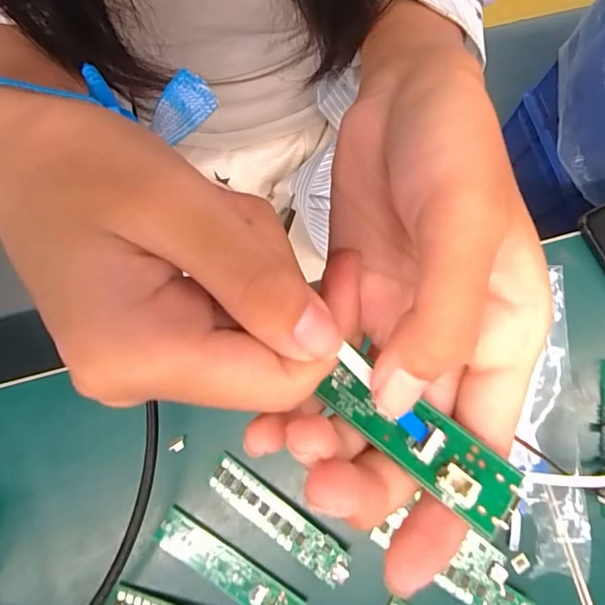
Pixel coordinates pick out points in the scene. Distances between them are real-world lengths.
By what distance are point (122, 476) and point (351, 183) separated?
216 millimetres

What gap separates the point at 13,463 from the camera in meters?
0.27

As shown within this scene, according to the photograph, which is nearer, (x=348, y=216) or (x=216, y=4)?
(x=348, y=216)

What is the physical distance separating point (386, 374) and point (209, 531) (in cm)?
18.9

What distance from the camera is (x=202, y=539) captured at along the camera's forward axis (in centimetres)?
25.5

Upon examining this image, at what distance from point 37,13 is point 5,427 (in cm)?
21.7

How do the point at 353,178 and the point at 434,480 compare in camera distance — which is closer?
the point at 434,480

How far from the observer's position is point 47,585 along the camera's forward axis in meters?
0.26

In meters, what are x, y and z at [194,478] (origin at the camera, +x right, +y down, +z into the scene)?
(-0.056, 0.092, 0.262)

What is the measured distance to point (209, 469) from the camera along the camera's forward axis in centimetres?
26.1

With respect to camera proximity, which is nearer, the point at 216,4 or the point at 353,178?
the point at 353,178

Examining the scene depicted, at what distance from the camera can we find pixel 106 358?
0.10m

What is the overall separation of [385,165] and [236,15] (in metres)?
0.19

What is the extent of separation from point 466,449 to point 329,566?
157 mm

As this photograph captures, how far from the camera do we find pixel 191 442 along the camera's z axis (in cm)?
26.5

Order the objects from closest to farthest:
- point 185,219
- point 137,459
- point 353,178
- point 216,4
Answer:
point 185,219 < point 353,178 < point 216,4 < point 137,459

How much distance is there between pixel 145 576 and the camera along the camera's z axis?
260mm

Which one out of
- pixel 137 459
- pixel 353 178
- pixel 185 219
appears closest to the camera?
pixel 185 219

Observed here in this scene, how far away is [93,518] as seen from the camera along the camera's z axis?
0.26 m

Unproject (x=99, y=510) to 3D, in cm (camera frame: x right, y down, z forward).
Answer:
(-10.4, 10.6, 26.4)

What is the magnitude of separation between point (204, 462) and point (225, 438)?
17 mm

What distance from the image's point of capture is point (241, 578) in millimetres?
251

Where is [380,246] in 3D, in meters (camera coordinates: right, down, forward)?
(0.025, -0.018, 0.134)
